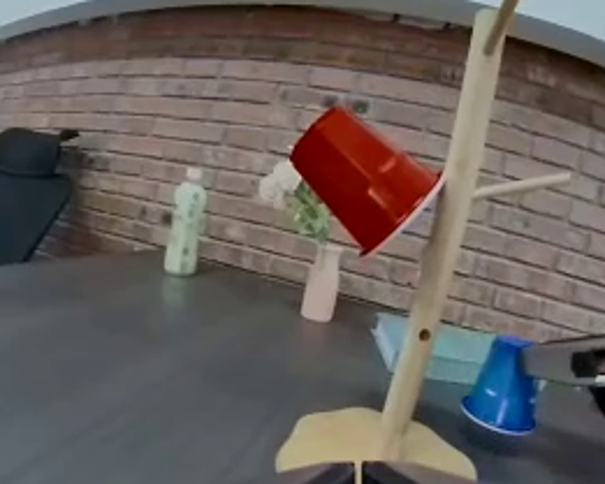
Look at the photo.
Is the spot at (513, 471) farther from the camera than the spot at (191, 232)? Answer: No
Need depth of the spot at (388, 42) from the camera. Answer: 775 millimeters
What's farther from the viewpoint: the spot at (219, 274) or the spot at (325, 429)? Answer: The spot at (219, 274)
